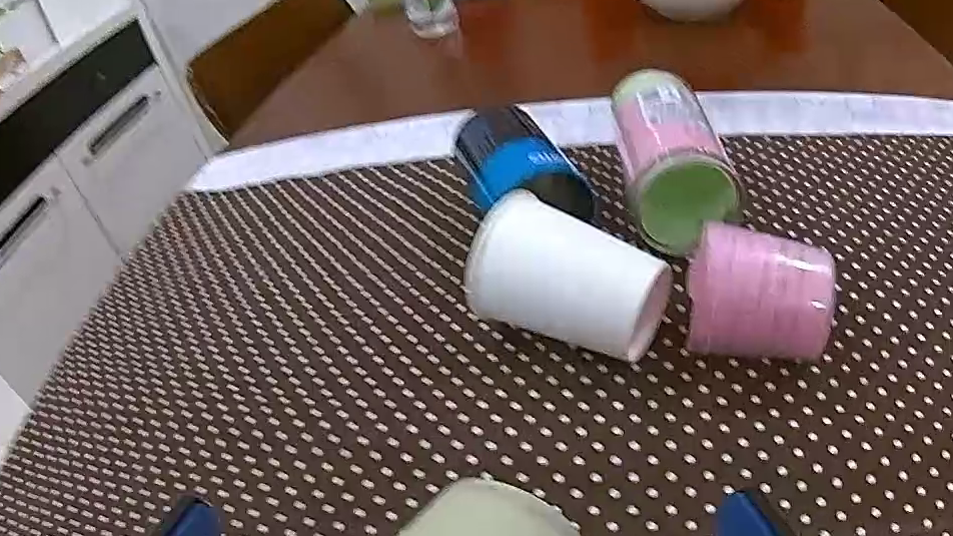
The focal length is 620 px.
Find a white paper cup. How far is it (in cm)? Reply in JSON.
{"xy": [546, 272], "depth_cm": 30.4}
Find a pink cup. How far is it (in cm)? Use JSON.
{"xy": [757, 290], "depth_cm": 26.5}
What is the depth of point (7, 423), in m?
1.095
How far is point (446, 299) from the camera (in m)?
0.391
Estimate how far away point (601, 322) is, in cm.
29.8
